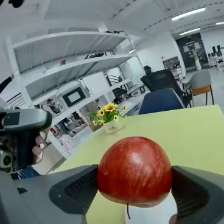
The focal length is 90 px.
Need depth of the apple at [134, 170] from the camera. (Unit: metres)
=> From the lens, the apple at [134, 170] is about 0.058 metres away.
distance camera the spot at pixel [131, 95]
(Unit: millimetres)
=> From the lens, the spot at pixel [131, 95] is about 1985 millimetres away.
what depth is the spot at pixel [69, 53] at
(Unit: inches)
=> The spot at pixel [69, 53] appears at a camera distance of 55.8 inches.
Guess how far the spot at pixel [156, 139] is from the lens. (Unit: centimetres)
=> Looking through the camera, the spot at pixel [156, 139] is about 31.7 centimetres away.
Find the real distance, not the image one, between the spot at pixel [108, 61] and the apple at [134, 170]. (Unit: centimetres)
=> Measured in 3D, the distance from the spot at pixel [108, 61] to the apple at [134, 170] is 163.9 centimetres.
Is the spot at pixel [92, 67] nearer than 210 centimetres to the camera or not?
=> yes
